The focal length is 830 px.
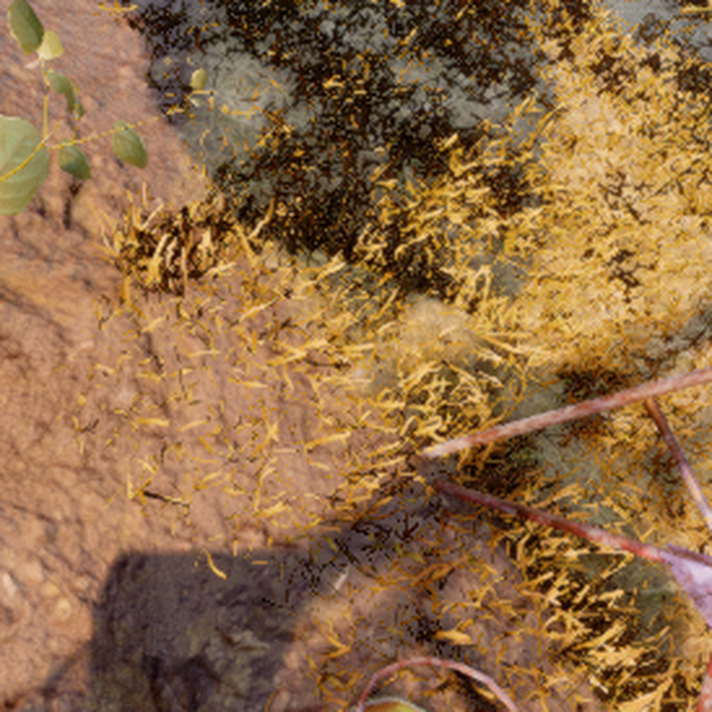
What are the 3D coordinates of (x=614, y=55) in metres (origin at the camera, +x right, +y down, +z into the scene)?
(3.32, -3.86, 10.12)

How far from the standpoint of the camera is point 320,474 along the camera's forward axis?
6.00 metres

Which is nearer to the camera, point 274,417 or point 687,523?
point 274,417

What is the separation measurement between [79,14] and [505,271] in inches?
195

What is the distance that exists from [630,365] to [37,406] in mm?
5608

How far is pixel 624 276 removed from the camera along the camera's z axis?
351 inches

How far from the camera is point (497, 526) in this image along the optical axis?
659 cm

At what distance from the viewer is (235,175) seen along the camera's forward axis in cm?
772

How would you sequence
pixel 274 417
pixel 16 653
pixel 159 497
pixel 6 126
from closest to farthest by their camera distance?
pixel 6 126 → pixel 16 653 → pixel 159 497 → pixel 274 417

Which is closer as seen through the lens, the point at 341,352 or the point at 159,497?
the point at 159,497

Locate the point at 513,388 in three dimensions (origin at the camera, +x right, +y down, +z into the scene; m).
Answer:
(1.42, 0.23, 7.68)

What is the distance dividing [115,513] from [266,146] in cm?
391

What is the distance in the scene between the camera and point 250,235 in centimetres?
655

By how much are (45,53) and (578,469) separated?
221 inches

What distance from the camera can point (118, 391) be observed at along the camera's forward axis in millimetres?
5599

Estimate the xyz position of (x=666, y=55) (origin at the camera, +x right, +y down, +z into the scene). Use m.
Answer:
(4.39, -4.25, 11.16)

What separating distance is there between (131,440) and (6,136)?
2.41 m

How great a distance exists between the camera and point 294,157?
7.91m

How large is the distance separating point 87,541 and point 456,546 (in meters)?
2.47

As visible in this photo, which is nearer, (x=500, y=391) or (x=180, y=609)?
(x=180, y=609)

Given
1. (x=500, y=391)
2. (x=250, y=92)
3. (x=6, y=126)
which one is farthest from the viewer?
(x=250, y=92)

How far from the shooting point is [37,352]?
552 cm

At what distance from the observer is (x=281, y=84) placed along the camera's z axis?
329 inches
